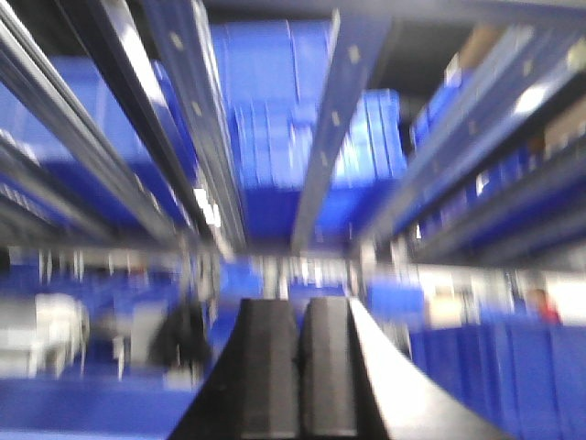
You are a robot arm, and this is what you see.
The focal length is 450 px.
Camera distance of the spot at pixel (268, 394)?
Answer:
8 cm
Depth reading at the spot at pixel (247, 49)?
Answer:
83 cm
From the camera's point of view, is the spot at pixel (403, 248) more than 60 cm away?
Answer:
yep
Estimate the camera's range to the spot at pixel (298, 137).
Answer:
79 cm
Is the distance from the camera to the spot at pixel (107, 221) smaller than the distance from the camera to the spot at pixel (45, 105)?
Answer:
nope
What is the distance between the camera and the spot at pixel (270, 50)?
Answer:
82 cm
